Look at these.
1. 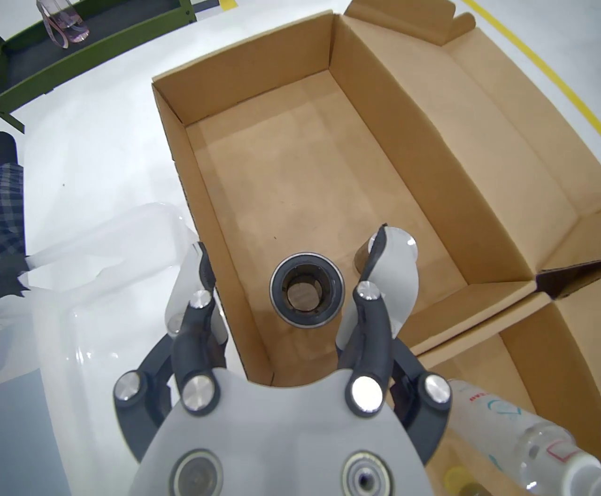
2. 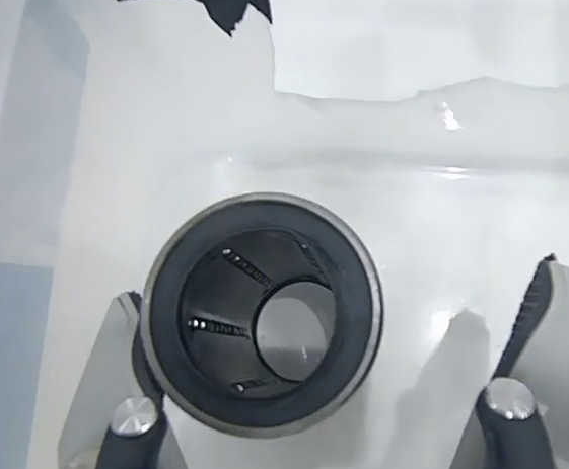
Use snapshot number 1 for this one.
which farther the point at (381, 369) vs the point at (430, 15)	point at (430, 15)
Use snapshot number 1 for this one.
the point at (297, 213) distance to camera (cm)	24
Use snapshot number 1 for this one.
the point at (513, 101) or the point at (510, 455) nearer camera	point at (510, 455)
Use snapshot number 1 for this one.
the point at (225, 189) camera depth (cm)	25
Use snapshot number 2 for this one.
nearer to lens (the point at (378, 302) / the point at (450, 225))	point at (378, 302)
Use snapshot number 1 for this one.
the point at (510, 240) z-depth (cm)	15
